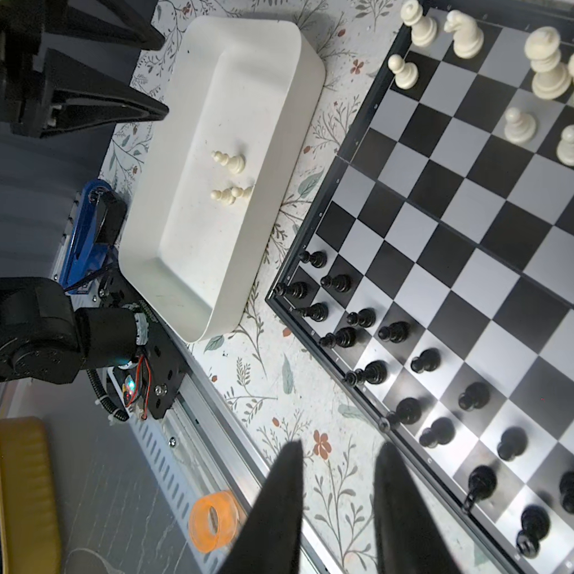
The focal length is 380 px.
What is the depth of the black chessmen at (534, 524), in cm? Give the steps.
Real size: about 2.6 cm
Edges: (527, 558), (539, 506)
Size in the image = sqrt((539 - 527)^2 + (558 - 506)^2) = 53 px
Distance from the camera = focal length * real size / size in the image = 380 * 2.6 / 53 = 18.6 cm
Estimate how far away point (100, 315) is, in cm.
40.8
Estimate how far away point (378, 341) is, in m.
0.25
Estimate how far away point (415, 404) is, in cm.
22.8
